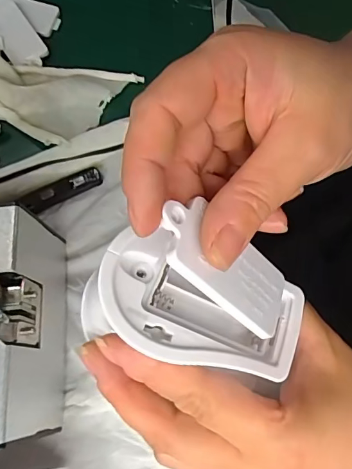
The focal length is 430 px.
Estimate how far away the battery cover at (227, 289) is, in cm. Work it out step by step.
Edge pixels: (162, 208), (278, 319)
Actual size ≈ 6.4 cm
Apparent size = √((278 − 162)² + (319 − 208)²) = 161 px
Distance = focal length × actual size ÷ apparent size = 430 × 6.4 ÷ 161 = 17.1 cm
